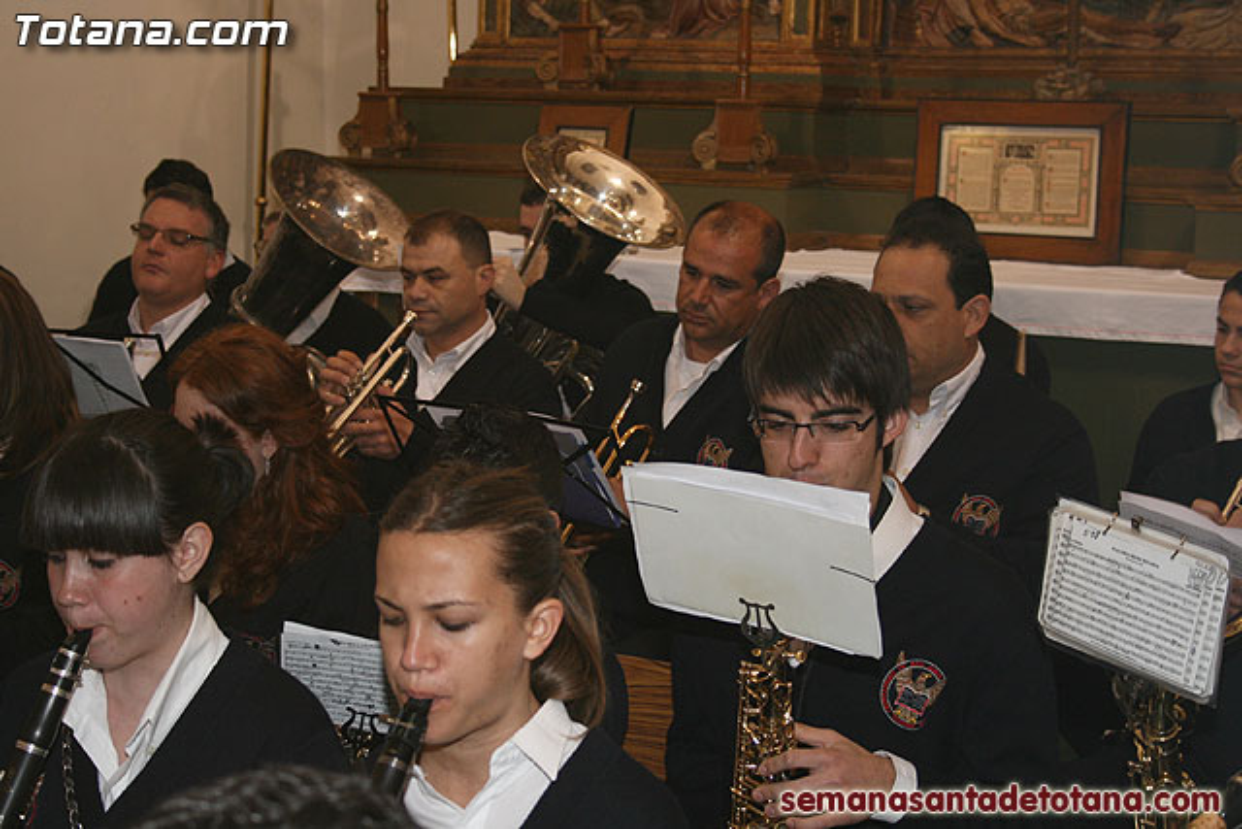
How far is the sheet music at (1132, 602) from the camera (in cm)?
187.4
